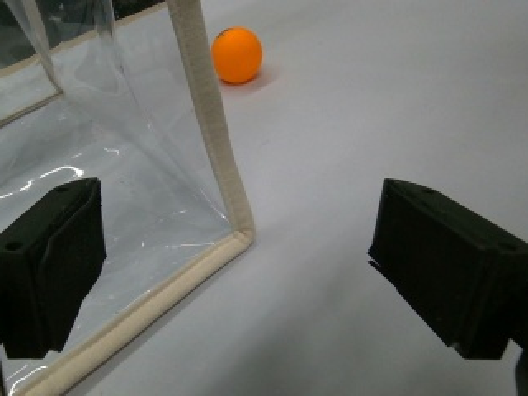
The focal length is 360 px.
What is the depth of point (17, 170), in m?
0.243
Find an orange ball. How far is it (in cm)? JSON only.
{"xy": [236, 48], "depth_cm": 26.0}
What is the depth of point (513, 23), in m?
0.287
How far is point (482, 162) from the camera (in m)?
0.184
